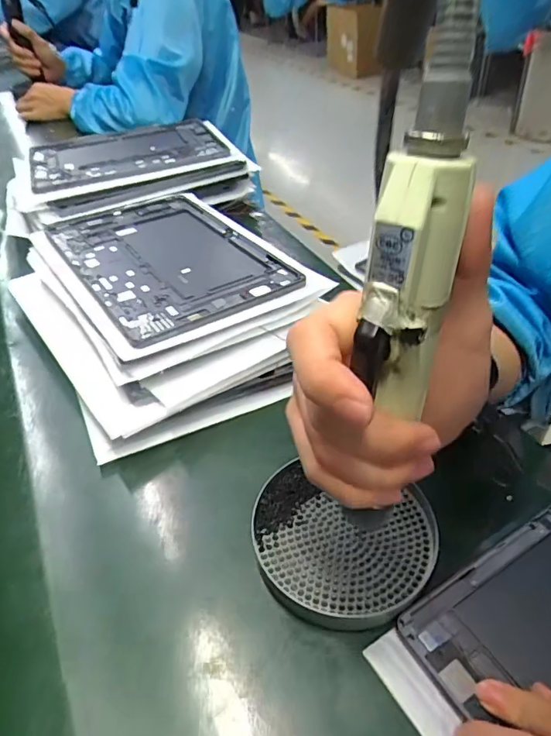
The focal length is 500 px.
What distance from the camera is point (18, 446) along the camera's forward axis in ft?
1.27

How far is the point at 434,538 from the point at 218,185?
0.51 meters

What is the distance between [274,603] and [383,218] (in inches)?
9.14

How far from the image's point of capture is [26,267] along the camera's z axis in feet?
1.72

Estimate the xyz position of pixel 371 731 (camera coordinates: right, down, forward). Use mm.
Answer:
(48, 183, 250)

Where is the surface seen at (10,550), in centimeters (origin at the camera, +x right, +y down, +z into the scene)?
(-17.5, 12.1, 32.9)

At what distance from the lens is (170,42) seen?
863 millimetres

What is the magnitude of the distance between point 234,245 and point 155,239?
0.274 ft

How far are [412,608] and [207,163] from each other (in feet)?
1.85

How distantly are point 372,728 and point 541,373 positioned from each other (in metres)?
0.26

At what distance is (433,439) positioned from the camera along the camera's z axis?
0.21 meters

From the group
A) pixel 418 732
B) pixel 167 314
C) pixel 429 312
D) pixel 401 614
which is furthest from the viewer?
pixel 167 314

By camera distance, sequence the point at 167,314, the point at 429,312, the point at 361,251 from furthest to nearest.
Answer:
the point at 361,251, the point at 167,314, the point at 429,312

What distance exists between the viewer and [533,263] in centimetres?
35.7

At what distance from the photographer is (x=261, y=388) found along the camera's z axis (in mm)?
422

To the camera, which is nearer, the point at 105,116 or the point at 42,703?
the point at 42,703

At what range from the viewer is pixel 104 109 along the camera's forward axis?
901mm

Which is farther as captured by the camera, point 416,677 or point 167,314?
point 167,314

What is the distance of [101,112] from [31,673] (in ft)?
3.01

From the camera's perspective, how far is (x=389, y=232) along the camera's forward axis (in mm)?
168

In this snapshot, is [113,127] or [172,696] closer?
[172,696]

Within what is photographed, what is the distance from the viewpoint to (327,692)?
0.26 metres

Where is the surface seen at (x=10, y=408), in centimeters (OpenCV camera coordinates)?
(-22.3, 3.4, 41.7)
